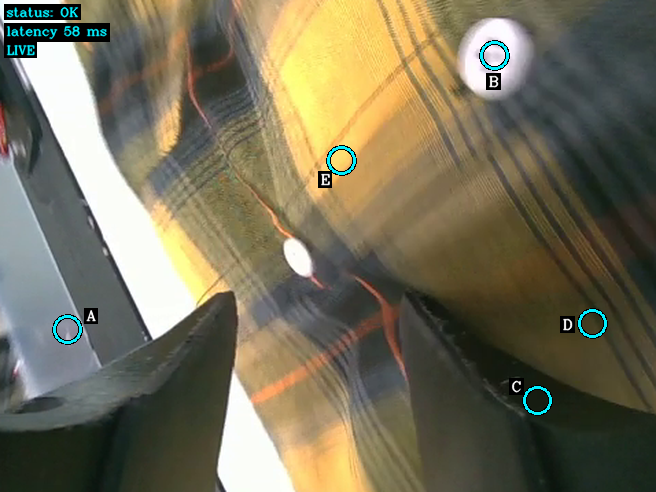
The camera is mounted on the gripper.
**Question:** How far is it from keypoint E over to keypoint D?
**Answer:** 7.6 centimeters

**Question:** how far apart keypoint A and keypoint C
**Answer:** 56.8 centimeters

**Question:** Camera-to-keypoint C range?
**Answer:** 7.8 centimeters

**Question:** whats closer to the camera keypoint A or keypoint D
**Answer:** keypoint D

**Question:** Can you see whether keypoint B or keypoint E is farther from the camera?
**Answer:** keypoint E

